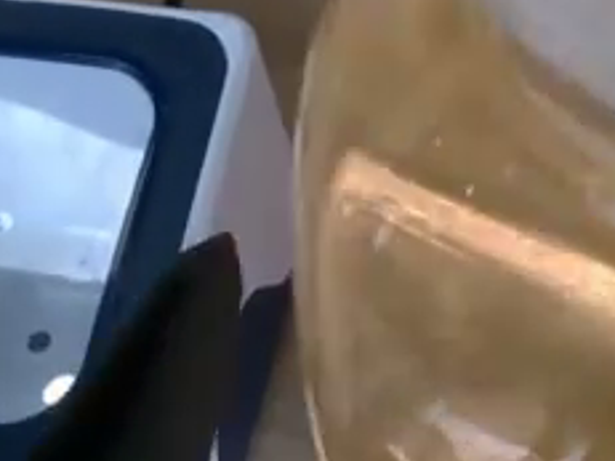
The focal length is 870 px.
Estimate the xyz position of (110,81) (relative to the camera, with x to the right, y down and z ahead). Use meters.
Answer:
(-0.034, -0.026, 0.164)

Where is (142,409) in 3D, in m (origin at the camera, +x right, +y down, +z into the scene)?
(-0.016, 0.018, 0.091)

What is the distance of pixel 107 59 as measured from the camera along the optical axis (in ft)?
0.545

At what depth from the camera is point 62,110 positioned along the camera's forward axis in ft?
0.536

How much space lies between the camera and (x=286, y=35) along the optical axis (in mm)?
256

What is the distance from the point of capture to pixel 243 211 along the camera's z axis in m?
0.161

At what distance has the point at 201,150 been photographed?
153mm

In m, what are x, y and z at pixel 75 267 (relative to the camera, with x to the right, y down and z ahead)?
(-0.037, 0.006, 0.149)

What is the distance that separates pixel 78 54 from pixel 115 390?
0.301ft

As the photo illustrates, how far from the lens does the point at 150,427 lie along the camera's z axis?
0.091m

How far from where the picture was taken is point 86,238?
15.1 cm

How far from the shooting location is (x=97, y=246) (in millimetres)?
150

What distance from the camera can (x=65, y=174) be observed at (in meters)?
0.158
